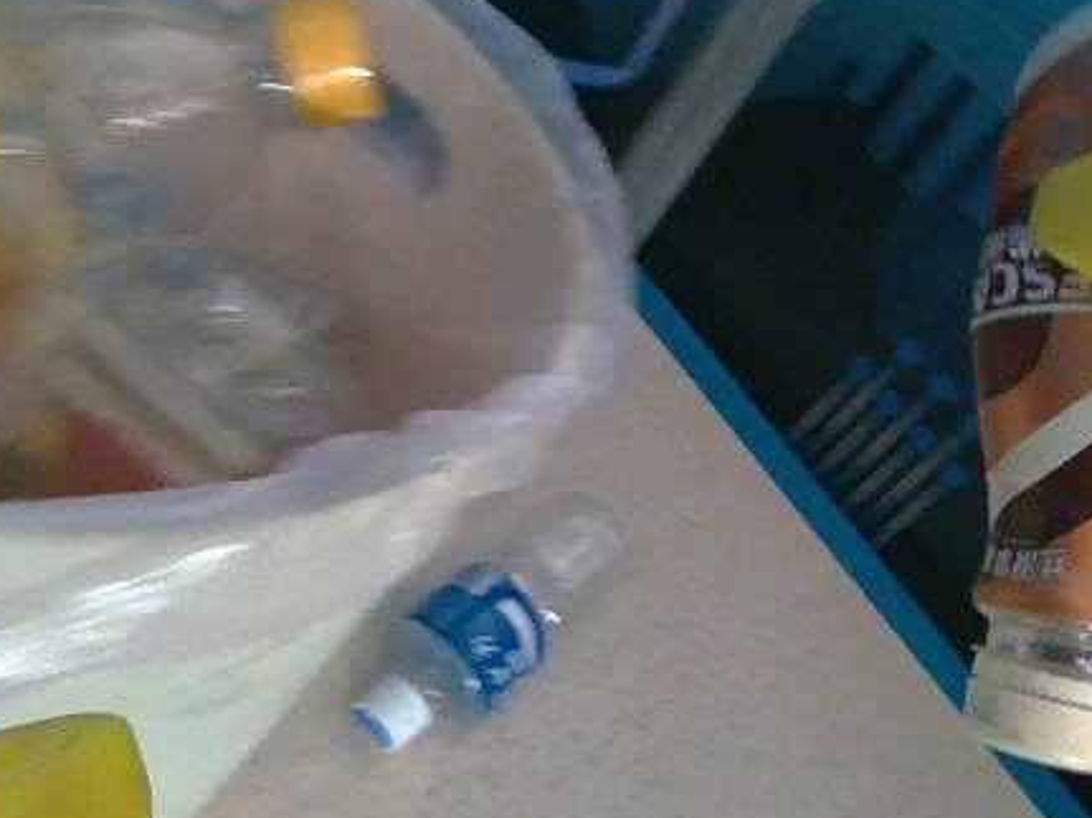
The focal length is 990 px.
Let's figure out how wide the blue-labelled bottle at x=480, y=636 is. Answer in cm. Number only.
6.0
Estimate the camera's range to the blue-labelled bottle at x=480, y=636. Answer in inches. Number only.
18.2
